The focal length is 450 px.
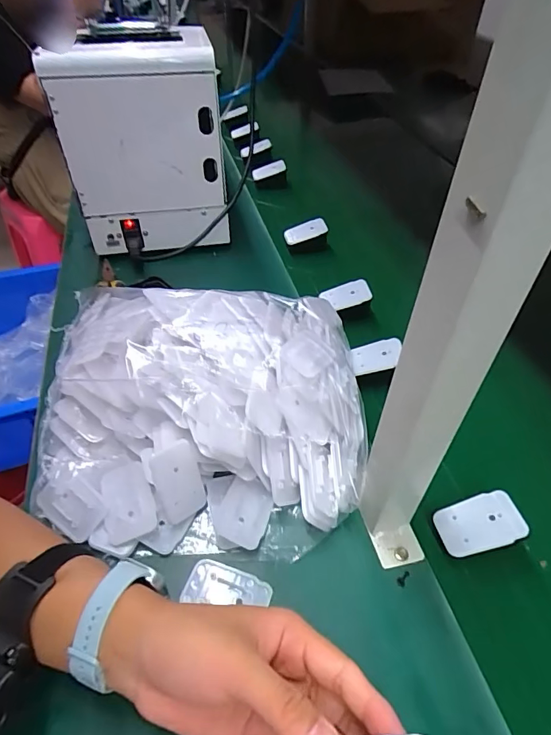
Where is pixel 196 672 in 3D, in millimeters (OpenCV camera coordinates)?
(-40, 155, 227)

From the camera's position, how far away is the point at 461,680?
327 millimetres

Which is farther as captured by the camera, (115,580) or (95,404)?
(95,404)

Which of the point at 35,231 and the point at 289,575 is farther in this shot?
the point at 35,231

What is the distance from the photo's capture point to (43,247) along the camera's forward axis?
149.9 cm

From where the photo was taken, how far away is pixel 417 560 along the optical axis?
38.4 centimetres

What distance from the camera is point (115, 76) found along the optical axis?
525 millimetres

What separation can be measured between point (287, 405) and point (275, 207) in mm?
672

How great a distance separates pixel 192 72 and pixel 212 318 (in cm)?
32.0

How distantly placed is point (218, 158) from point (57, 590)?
1.851 ft

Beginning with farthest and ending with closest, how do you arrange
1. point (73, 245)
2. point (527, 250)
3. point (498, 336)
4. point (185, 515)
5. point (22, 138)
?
point (22, 138)
point (73, 245)
point (185, 515)
point (498, 336)
point (527, 250)

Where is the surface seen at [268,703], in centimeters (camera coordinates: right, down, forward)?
(-0.3, 16.1, 21.3)

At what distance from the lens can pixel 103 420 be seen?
0.432 meters

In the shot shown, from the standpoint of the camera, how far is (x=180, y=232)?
692mm

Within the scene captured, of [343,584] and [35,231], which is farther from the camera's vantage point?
[35,231]

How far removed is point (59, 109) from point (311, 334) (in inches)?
17.02

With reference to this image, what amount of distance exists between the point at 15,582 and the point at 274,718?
195 millimetres

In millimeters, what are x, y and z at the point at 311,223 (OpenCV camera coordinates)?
(59, -236, 726)

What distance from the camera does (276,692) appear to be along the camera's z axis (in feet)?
0.708

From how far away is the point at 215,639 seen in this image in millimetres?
236

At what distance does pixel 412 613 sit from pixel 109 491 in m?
0.280

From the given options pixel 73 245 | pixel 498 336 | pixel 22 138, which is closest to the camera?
pixel 498 336

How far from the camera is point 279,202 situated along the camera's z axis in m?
0.946
